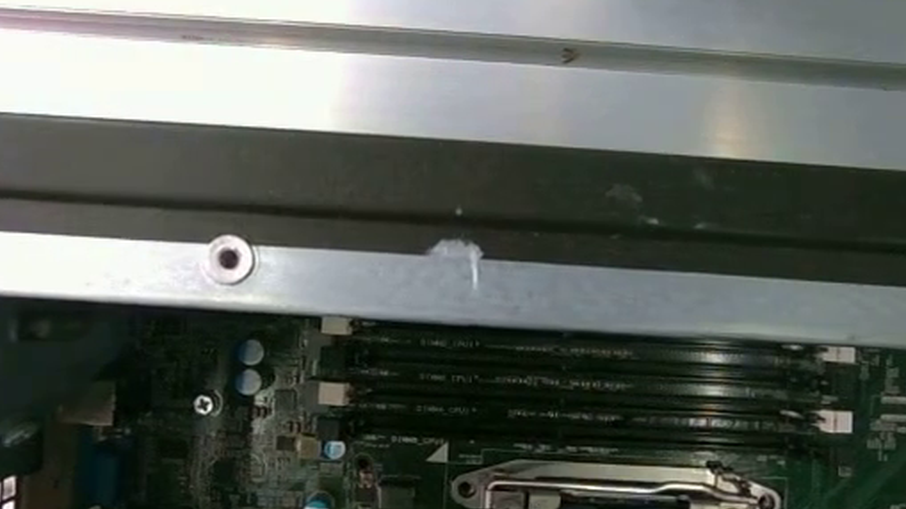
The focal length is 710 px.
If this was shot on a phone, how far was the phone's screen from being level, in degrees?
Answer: 3
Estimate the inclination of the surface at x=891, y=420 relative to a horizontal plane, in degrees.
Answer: 1
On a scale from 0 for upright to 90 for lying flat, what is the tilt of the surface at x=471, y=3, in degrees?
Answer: 90
